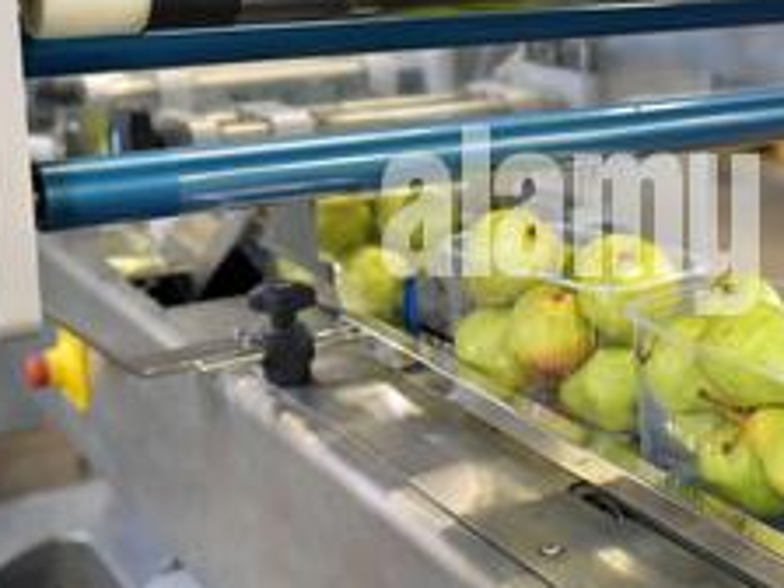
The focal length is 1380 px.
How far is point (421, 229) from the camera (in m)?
1.165
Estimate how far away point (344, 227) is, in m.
1.254
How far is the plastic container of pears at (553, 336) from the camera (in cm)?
96.4
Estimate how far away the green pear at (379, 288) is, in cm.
119.1
